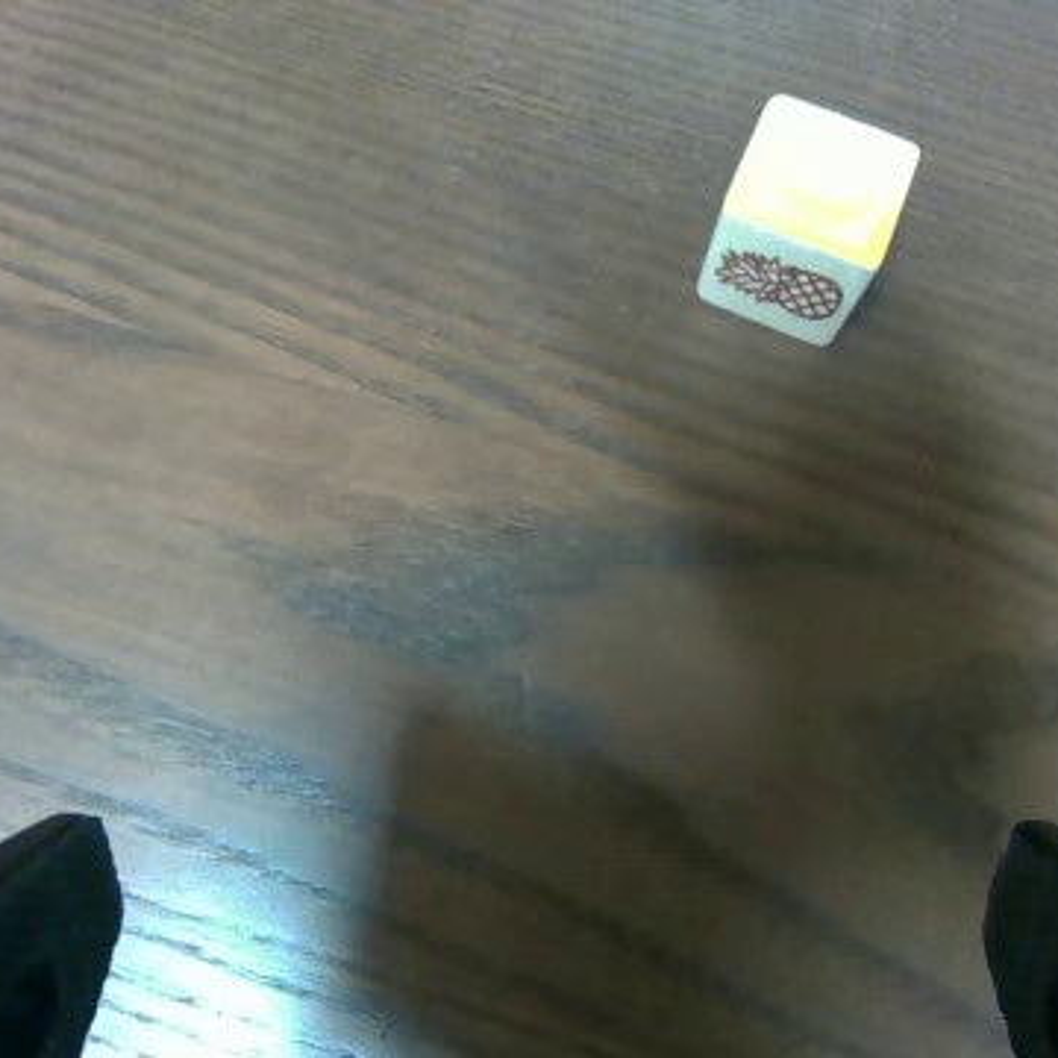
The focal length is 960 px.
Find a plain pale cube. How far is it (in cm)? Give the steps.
Position in the image: (821, 180)
Endpoints: (765, 326), (848, 118)
Size in the image = sqrt((848 - 765)**2 + (326 - 118)**2) = 224 px
Actual size ~ 4.0 cm
Depth = focal length * actual size / size in the image = 960 * 4.0 / 224 = 17.1 cm
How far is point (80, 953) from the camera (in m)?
0.09
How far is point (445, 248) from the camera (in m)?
0.20
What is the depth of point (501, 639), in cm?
17.6
